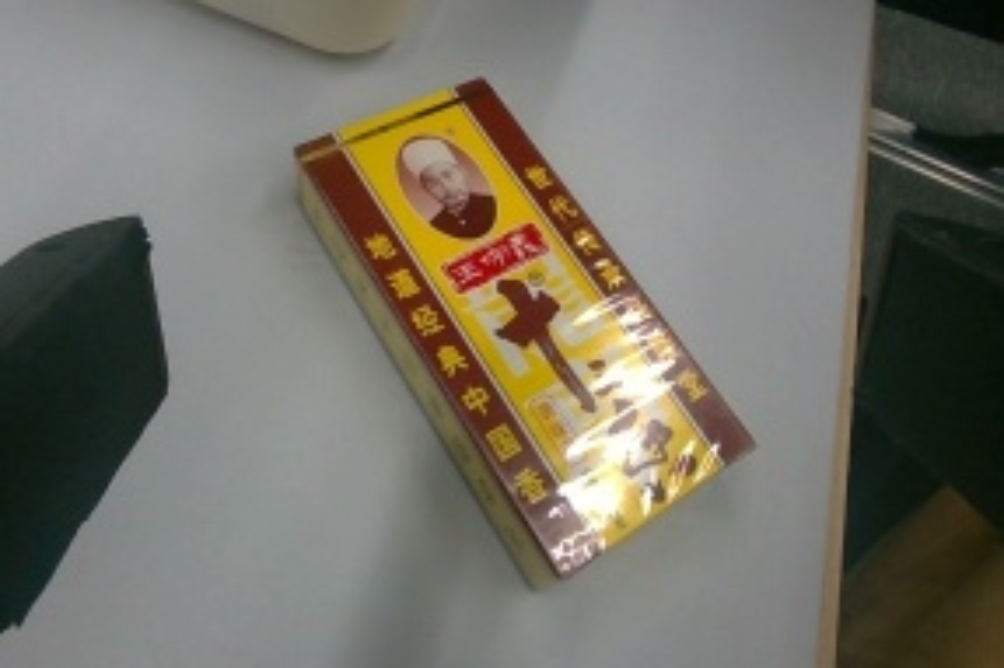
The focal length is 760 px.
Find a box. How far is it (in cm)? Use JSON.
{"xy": [578, 410], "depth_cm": 17.2}
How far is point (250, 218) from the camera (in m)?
0.206
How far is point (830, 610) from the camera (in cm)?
18.7
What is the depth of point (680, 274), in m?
0.225
